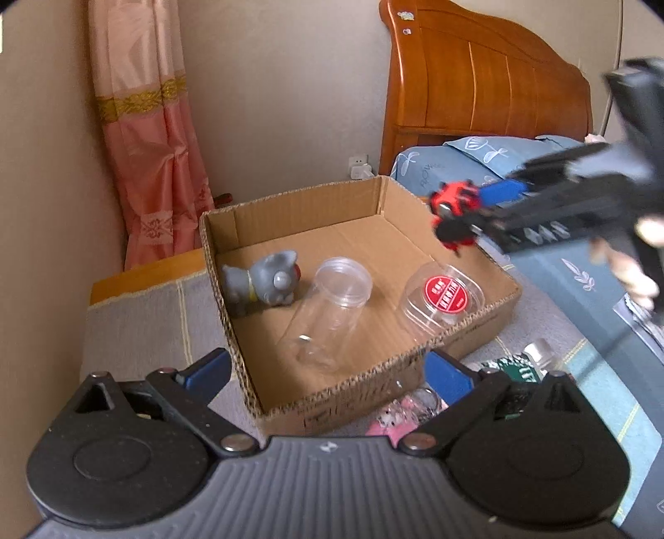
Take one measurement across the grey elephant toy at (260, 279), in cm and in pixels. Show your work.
Physical size ≈ 4.0 cm
Edges: (257, 262), (266, 304)
Apparent size = √((266 − 257)² + (304 − 262)²) = 43 px
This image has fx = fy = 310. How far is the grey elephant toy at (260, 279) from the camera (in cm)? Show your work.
Depth = focal length × physical size / apparent size = 310 × 4.0 / 43 = 28.8 cm
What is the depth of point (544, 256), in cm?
60.4
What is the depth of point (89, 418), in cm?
5.2
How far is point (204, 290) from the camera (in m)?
0.335
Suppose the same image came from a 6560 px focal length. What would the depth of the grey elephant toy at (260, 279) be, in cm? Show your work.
Depth = focal length × physical size / apparent size = 6560 × 4.0 / 43 = 610.2 cm
